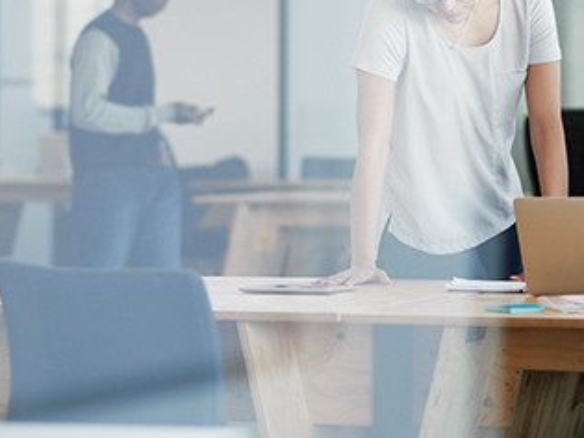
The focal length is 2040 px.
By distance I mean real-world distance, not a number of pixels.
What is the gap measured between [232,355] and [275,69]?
24.0ft

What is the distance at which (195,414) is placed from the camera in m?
2.73

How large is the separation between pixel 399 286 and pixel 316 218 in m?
4.63

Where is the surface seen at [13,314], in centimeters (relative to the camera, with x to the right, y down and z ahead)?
(-38, 13, 279)

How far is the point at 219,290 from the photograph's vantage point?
352 cm

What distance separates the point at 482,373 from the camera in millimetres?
3105

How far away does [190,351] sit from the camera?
8.80ft

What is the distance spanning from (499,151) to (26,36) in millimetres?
7279

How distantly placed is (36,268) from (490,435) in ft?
2.74

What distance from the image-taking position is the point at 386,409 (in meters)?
3.29

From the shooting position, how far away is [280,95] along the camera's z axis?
409 inches

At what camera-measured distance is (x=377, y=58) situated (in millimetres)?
3795

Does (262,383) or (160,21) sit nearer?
(262,383)

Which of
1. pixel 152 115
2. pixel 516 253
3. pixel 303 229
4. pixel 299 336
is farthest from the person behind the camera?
pixel 303 229

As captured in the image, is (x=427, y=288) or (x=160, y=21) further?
(x=160, y=21)

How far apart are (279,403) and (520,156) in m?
2.81

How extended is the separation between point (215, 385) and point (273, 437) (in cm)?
54

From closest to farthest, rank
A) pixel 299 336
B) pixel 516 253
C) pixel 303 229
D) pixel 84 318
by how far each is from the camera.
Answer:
pixel 84 318, pixel 299 336, pixel 516 253, pixel 303 229

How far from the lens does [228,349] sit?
3.14 m

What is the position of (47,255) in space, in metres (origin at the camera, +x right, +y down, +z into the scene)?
(-1.25, 0.18, 10.58)

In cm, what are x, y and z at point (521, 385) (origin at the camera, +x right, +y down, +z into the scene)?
(36, 26, 319)

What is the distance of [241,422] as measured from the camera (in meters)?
3.13

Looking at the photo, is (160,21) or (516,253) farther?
(160,21)
